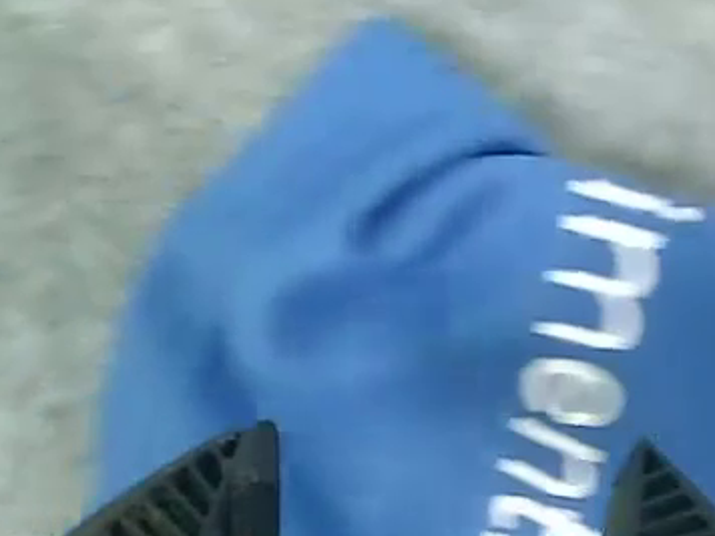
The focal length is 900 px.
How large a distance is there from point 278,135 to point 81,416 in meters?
0.068

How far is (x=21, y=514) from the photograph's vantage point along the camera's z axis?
180mm

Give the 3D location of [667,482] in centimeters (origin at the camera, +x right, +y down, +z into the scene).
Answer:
(4.0, 2.8, 11.8)

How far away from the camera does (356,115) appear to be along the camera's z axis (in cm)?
16.6

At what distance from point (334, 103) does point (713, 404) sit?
0.086 meters

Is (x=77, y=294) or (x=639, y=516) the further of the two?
(x=77, y=294)

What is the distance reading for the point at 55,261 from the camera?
176mm

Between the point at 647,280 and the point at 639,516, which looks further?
the point at 647,280

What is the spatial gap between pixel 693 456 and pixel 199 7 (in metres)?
0.120

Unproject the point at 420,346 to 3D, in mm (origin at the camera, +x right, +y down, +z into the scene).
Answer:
(12, 14, 164)

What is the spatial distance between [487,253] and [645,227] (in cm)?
2.7

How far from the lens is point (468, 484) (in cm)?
16.4

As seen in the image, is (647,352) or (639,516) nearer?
(639,516)

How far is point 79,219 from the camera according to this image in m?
0.175

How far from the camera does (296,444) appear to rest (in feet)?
0.544

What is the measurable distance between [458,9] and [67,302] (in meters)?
0.092

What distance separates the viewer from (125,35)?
171 mm

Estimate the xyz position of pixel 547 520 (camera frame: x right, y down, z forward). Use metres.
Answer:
(0.034, 0.046, 0.163)

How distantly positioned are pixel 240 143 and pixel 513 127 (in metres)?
0.050

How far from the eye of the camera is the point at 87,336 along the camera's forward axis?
176 millimetres

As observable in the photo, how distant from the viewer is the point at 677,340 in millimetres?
158
